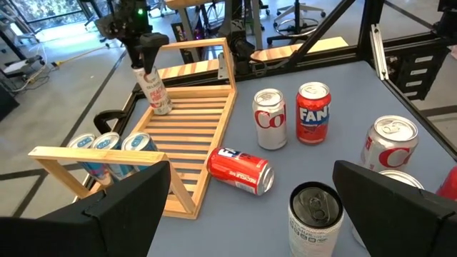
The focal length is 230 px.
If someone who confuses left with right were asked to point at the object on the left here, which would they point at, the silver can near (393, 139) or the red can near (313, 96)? the silver can
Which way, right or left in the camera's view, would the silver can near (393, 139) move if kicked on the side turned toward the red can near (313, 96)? right
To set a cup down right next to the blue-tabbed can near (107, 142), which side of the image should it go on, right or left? left
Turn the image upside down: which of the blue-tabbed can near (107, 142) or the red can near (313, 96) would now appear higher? the blue-tabbed can
